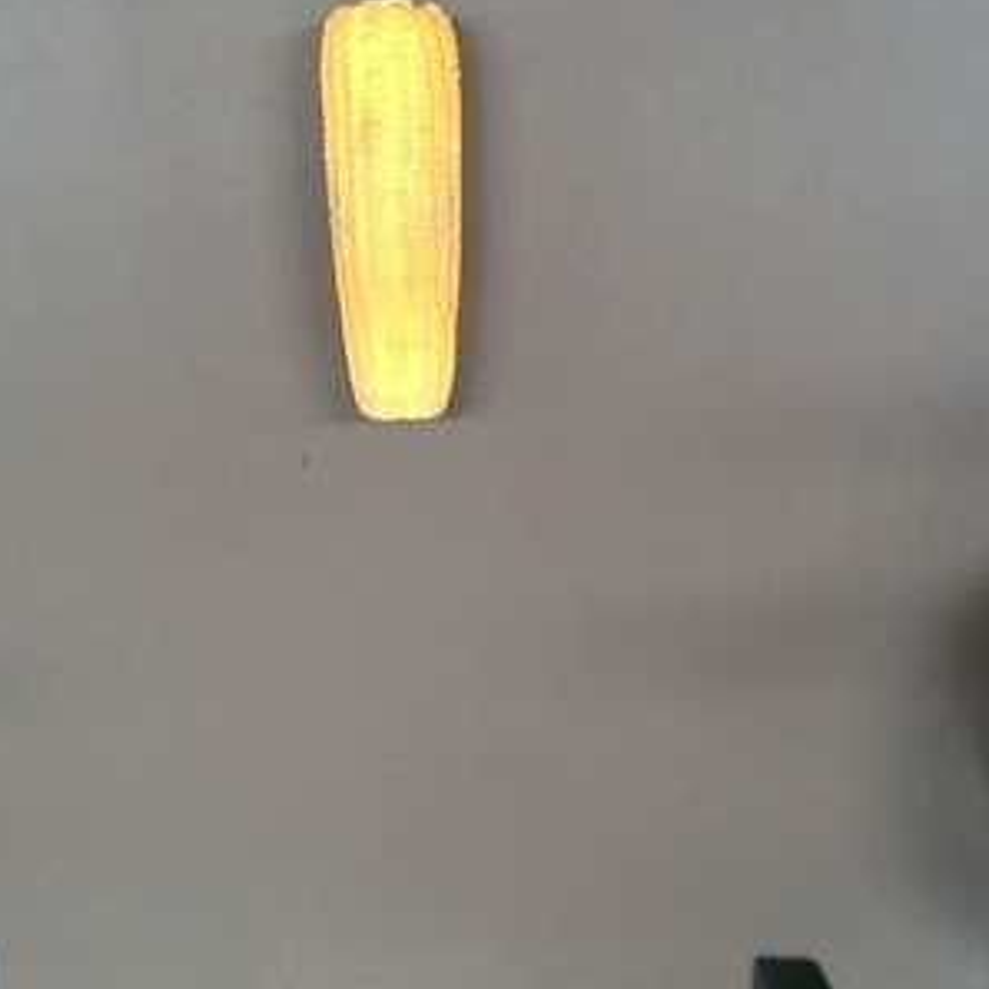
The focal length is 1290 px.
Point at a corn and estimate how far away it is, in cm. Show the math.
Position in the image: (389, 58)
Endpoints: (330, 209), (459, 209)
Size in the image = 459 - 330 = 129 px
Actual size ~ 4.8 cm
Depth = focal length * actual size / size in the image = 1290 * 4.8 / 129 = 48.0 cm
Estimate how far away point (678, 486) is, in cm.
54.6
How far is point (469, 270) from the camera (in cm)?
51.9
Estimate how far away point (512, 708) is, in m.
0.57
